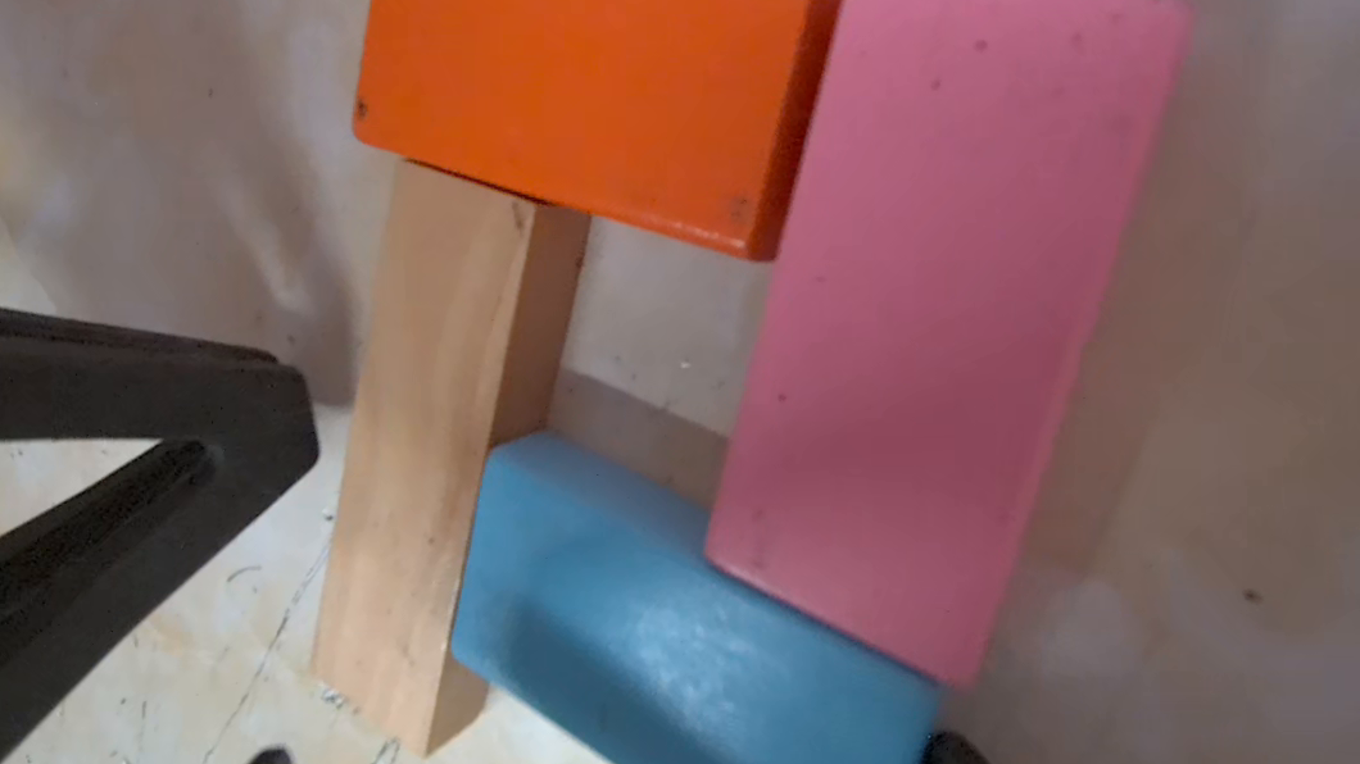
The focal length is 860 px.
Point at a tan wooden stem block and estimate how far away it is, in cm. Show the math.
Pixel: (435, 469)
Edge pixels: (378, 727), (494, 190)
Span in the image = √((494 − 378)² + (727 − 190)²) = 549 px
True span ≈ 7.5 cm
Depth = focal length × true span ÷ span in the image = 860 × 7.5 ÷ 549 = 11.7 cm
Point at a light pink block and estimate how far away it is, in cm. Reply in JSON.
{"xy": [952, 310], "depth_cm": 7.9}
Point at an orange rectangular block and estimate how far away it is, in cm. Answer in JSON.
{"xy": [585, 77], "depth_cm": 9.8}
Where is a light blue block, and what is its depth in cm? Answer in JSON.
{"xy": [671, 696], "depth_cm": 9.9}
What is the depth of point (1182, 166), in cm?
8.2
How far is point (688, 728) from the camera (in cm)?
9.8
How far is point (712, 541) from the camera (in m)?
0.10
